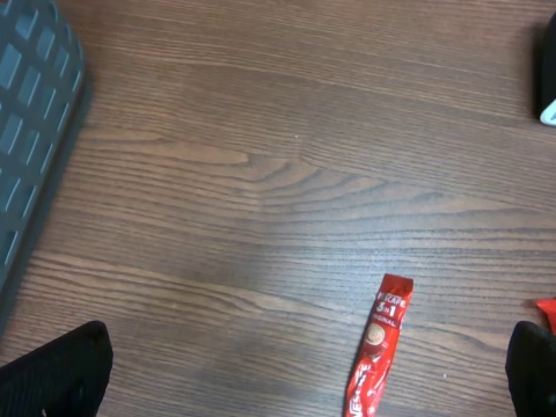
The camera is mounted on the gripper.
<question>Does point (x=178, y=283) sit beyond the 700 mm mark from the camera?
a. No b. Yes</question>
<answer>a</answer>
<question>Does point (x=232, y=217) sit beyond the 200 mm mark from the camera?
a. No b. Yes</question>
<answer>b</answer>
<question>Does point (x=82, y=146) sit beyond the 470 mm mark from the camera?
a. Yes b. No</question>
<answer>b</answer>
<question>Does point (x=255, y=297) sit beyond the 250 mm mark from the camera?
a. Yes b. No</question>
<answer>a</answer>
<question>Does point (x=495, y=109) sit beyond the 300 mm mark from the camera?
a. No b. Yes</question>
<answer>b</answer>
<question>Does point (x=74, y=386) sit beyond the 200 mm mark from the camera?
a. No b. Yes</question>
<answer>a</answer>
